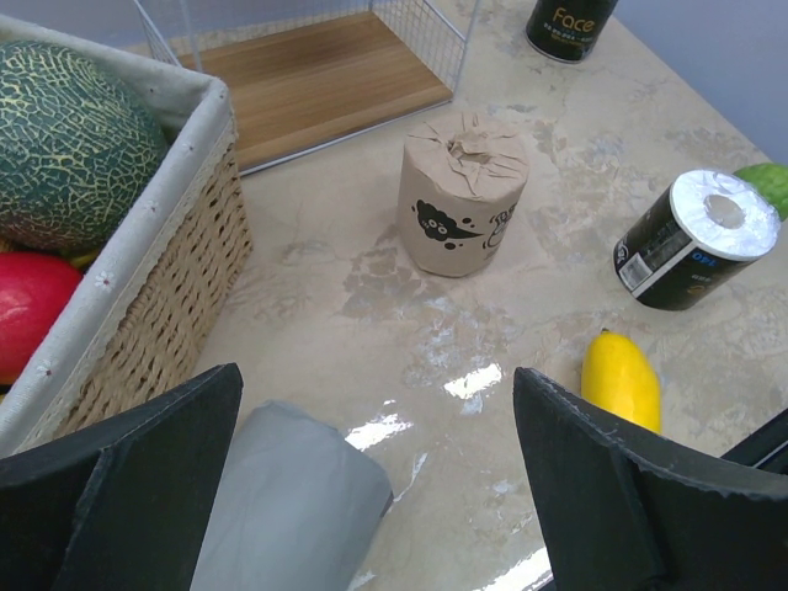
Tell me the distance from the viewpoint to the tan printed roll.
A. 37.4 cm
B. 56.1 cm

A

distance the green fruit at pixel (770, 185) and the tan printed roll at pixel (463, 197)
A. 38.3 cm
B. 24.5 cm

A

Please, the length of the tan printed roll?
A. 7.0 cm
B. 15.2 cm

B

Planning a pinch grasp: is the tan printed roll narrower than the 20 cm finger gap?
A. No
B. Yes

B

